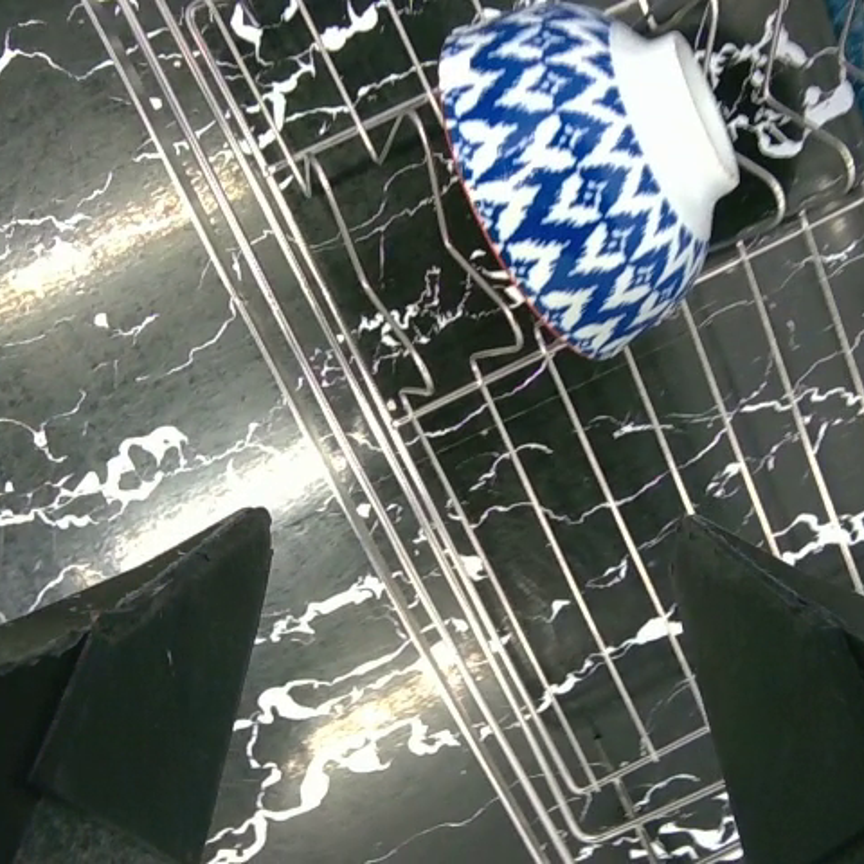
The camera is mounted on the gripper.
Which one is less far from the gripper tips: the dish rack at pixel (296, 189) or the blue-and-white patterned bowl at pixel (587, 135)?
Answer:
Between the dish rack at pixel (296, 189) and the blue-and-white patterned bowl at pixel (587, 135), the end effector is closest to the blue-and-white patterned bowl.
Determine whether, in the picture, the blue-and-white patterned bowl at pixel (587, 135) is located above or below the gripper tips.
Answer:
In the picture, the blue-and-white patterned bowl at pixel (587, 135) is above the gripper tips.
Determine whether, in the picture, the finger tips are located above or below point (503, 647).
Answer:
In the picture, the finger tips are above point (503, 647).
